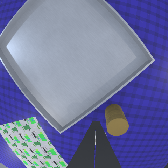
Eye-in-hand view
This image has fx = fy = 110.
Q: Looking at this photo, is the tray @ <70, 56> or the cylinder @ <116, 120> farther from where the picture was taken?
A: tray
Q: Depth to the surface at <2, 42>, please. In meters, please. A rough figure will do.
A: 0.21
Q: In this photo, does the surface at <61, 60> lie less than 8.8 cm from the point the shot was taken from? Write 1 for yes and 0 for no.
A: 0
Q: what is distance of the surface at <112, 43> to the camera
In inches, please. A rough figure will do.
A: 7
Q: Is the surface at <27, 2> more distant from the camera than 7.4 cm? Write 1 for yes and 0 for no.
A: 1
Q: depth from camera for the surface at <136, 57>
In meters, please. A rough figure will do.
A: 0.18
